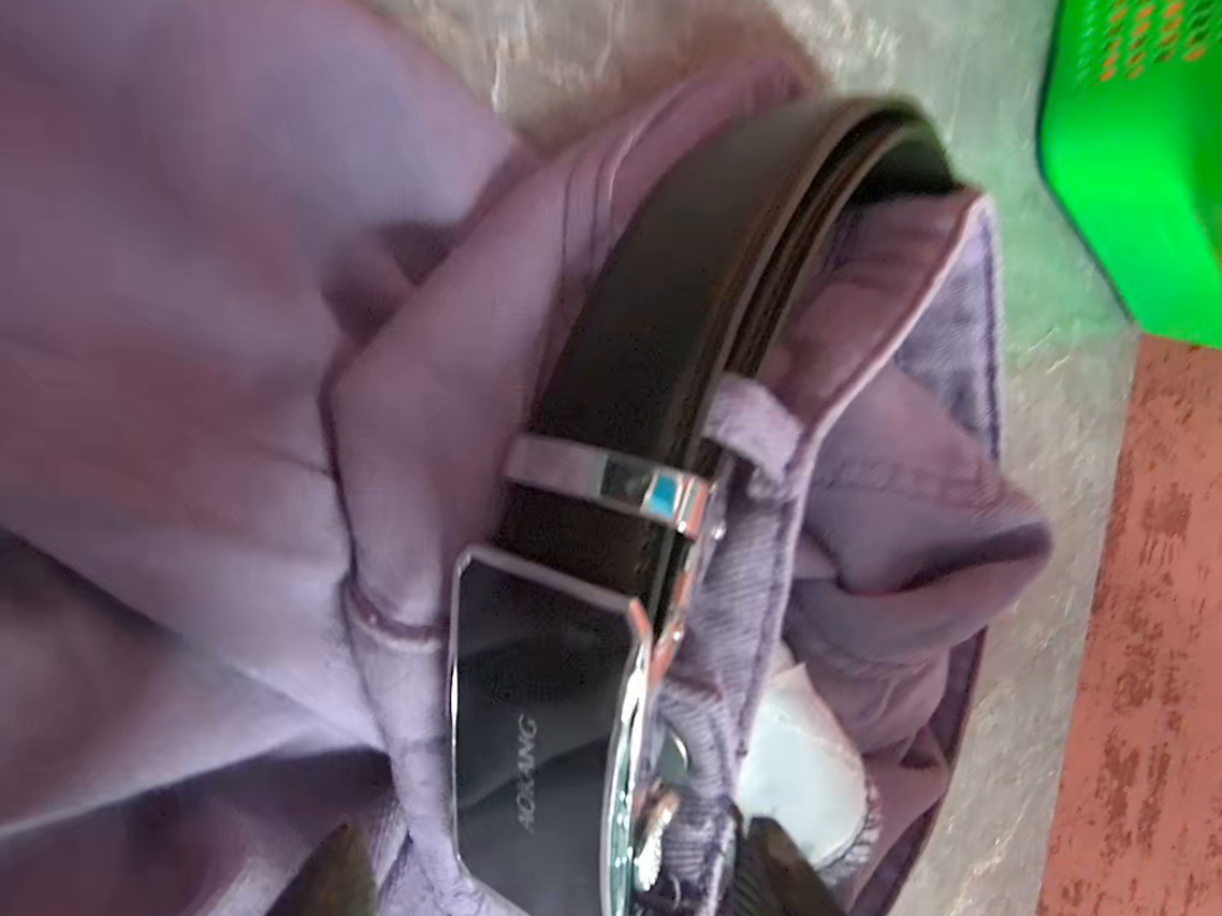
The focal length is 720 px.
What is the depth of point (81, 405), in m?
0.099
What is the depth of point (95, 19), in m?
0.102
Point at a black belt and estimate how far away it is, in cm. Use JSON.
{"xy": [571, 602], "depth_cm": 11.8}
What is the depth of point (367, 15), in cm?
13.4
